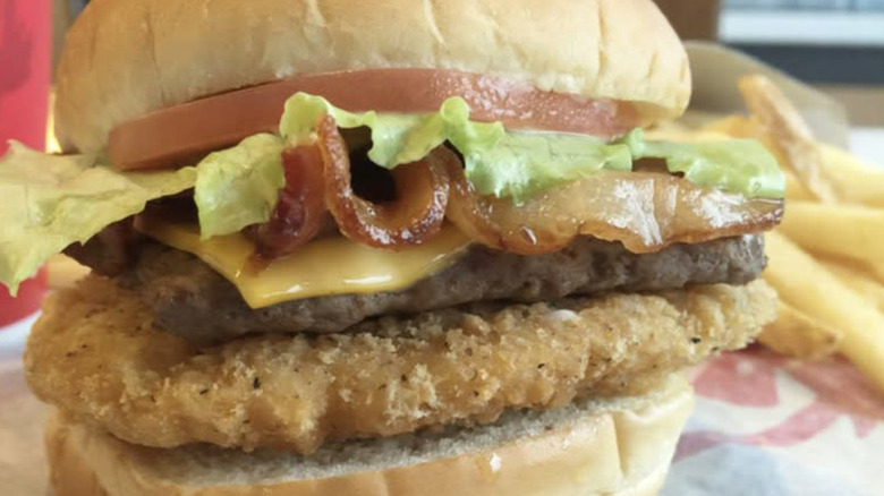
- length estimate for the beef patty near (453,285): 97 mm
